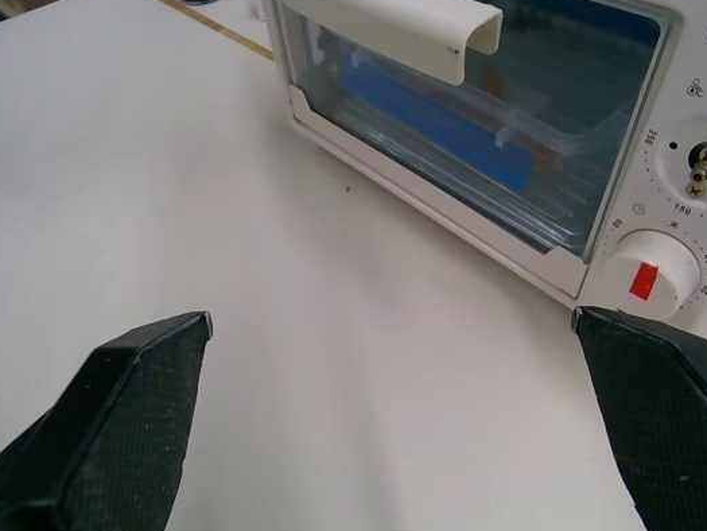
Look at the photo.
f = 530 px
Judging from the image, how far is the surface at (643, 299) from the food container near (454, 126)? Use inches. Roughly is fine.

5 inches

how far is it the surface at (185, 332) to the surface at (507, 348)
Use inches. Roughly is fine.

10 inches

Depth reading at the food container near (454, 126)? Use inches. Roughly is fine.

12 inches

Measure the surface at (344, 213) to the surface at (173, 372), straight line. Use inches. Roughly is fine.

12 inches

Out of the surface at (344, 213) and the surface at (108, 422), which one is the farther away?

the surface at (344, 213)

